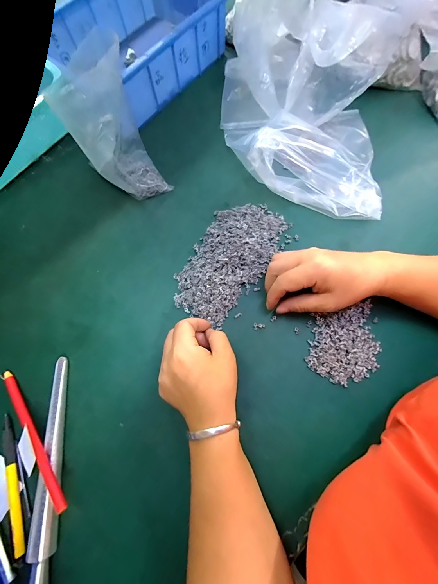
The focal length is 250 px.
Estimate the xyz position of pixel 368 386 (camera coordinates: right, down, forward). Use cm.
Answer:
(16.8, 10.7, 27.9)

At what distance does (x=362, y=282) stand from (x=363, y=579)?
21.4 cm

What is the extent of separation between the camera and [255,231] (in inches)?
13.20

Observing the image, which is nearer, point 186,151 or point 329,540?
point 329,540

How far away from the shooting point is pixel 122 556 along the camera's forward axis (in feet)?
0.82

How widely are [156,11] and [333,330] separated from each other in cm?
68.4

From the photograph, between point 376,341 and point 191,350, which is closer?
point 191,350

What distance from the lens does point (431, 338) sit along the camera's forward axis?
0.965ft

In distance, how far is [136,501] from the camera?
263 mm

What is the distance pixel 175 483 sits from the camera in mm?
265

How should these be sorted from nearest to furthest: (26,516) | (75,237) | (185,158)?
(26,516)
(75,237)
(185,158)

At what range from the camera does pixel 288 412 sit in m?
0.28

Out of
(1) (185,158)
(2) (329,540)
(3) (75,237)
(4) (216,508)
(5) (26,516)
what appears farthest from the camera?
(1) (185,158)

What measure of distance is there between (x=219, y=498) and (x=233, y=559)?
0.04 metres

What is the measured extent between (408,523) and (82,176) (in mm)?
509

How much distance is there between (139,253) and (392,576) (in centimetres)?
36.1

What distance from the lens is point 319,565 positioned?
0.558 ft

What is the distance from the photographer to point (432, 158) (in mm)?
374

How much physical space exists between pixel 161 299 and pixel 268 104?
337 millimetres

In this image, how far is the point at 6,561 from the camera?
239 mm

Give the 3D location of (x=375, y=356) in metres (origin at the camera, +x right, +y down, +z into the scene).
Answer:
(0.181, 0.075, 0.287)

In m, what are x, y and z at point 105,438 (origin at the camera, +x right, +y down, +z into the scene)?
(-0.125, 0.161, 0.272)

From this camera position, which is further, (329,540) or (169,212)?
(169,212)
